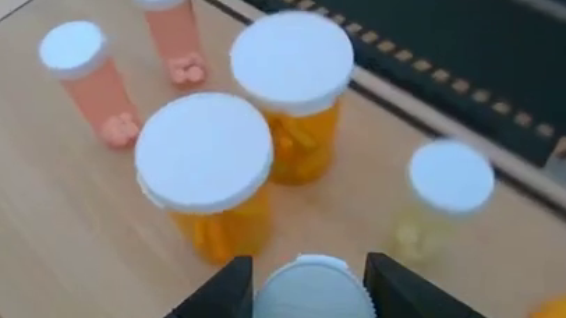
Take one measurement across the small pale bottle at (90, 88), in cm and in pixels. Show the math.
Physical size ≈ 2.3 cm
Edge pixels: (74, 101), (116, 68)
Size in the image = √((116 - 74)² + (101 - 68)²) = 53 px
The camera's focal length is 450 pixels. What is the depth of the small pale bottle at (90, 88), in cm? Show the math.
Distance from the camera = focal length · physical size / size in the image = 450 · 2.3 / 53 = 19.5 cm
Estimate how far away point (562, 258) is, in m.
0.189
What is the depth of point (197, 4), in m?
0.276
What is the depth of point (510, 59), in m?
1.237
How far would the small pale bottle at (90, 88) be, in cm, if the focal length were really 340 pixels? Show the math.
Distance from the camera = focal length · physical size / size in the image = 340 · 2.3 / 53 = 14.8 cm
